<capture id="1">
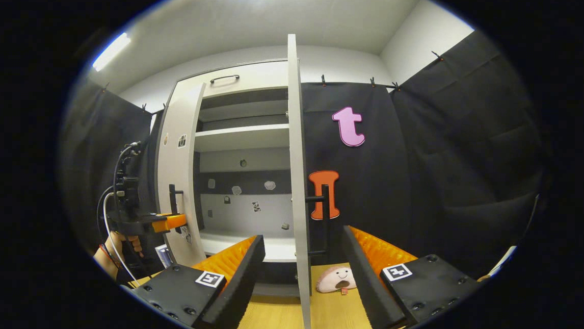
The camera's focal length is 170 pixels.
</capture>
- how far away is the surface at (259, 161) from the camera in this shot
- Approx. 33.3 cm
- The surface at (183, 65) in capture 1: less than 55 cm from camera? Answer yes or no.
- No
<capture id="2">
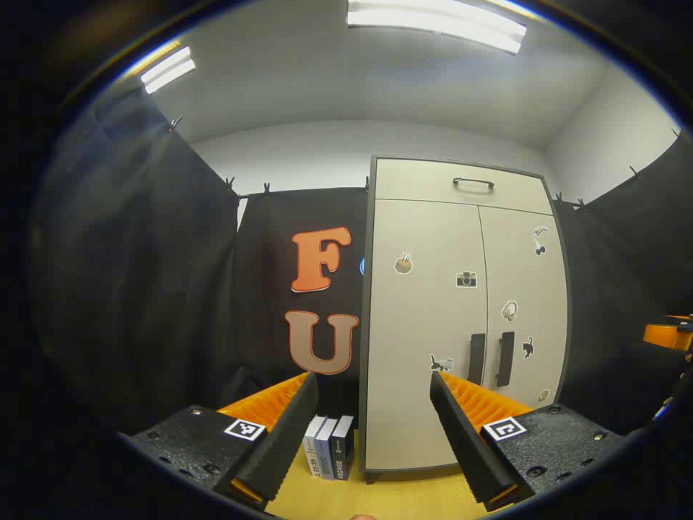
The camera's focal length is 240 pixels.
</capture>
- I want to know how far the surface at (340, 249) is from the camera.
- Approx. 99.9 cm
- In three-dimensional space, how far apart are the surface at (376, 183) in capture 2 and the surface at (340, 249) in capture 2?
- Approx. 49.3 cm
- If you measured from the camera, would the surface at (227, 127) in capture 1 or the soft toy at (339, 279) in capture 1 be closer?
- The soft toy at (339, 279) in capture 1
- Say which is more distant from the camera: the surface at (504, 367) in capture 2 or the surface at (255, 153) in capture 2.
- The surface at (255, 153) in capture 2
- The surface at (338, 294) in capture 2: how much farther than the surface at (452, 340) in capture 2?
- Approx. 52.9 cm
